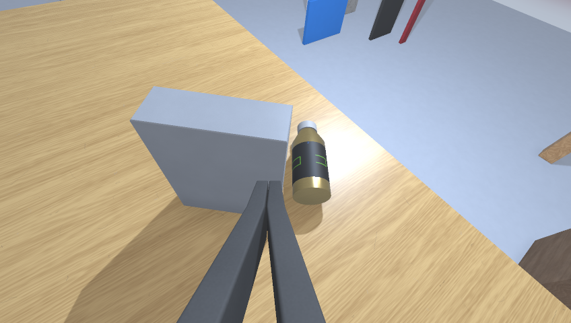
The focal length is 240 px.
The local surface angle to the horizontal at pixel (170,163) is 90 deg.
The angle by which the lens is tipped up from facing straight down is 35 deg.
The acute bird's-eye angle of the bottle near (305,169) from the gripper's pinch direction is 90 deg.
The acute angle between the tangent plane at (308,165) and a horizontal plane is 16 deg.
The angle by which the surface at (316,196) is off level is 90 deg.
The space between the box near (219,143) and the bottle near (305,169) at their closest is 1.1 centimetres.
